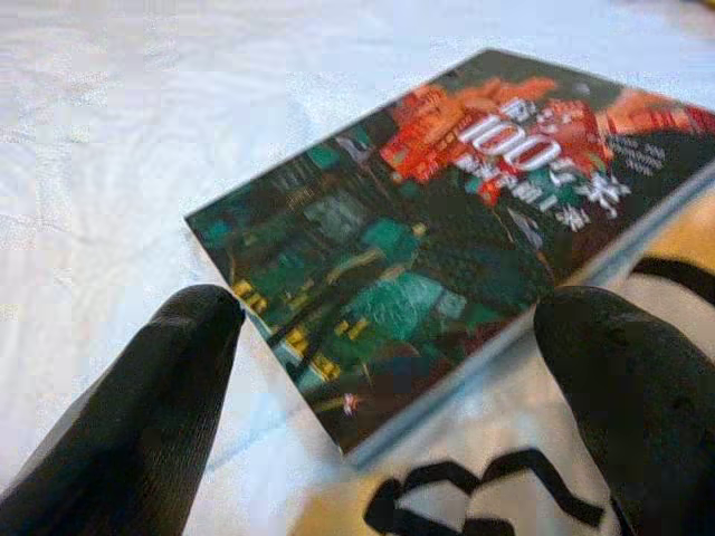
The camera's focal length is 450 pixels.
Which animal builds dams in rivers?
the beaver

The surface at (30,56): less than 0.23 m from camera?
No.

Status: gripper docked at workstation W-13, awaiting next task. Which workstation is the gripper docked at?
W-13

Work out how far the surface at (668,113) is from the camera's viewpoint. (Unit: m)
The depth is 0.186 m.

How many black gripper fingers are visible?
two

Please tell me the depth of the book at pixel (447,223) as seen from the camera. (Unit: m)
I'd estimate 0.172 m.

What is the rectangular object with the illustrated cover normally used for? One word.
reading

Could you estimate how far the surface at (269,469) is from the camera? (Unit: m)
Looks like 0.138 m.

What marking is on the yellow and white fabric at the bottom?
thick black lines

